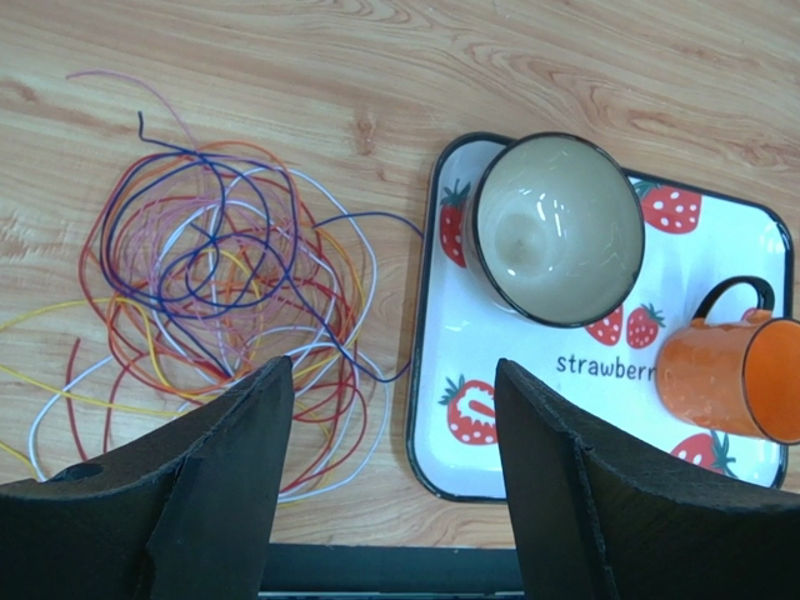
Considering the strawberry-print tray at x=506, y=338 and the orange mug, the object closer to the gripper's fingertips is the strawberry-print tray.
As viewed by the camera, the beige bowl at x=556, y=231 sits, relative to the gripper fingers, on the right.
